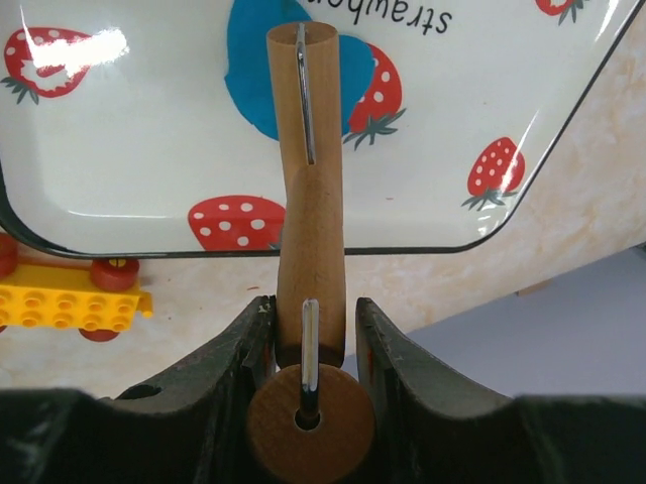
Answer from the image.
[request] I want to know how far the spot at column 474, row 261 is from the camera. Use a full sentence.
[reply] In camera coordinates, the spot at column 474, row 261 has a depth of 41.5 cm.
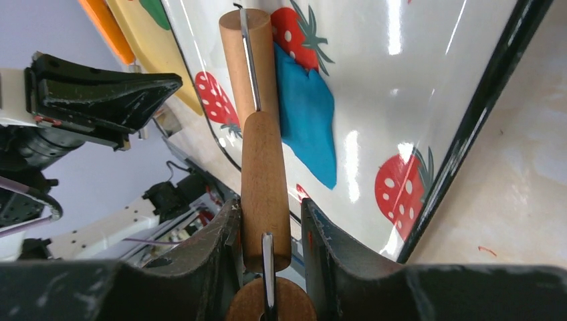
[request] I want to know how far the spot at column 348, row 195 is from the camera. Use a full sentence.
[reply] In camera coordinates, the spot at column 348, row 195 has a depth of 22.8 cm.
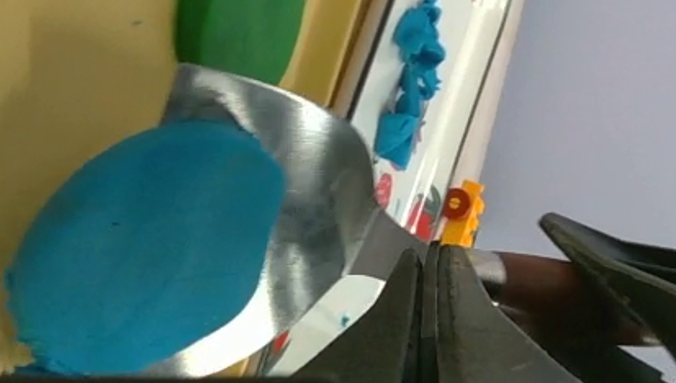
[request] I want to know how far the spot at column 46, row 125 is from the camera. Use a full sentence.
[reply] In camera coordinates, the spot at column 46, row 125 has a depth of 14.8 cm.
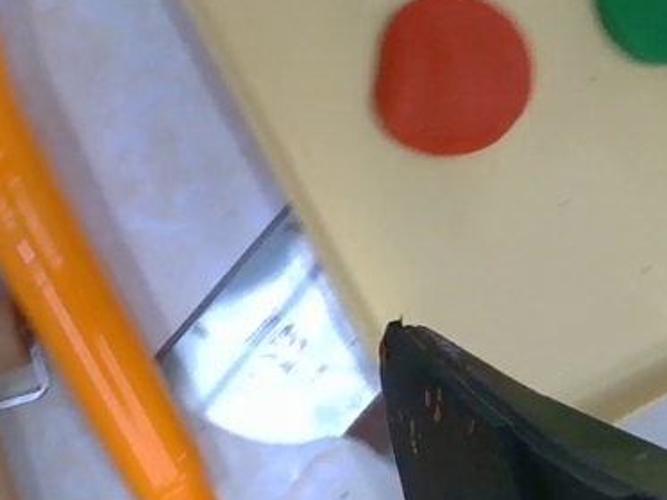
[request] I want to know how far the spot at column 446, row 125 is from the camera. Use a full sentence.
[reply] In camera coordinates, the spot at column 446, row 125 has a depth of 30.5 cm.
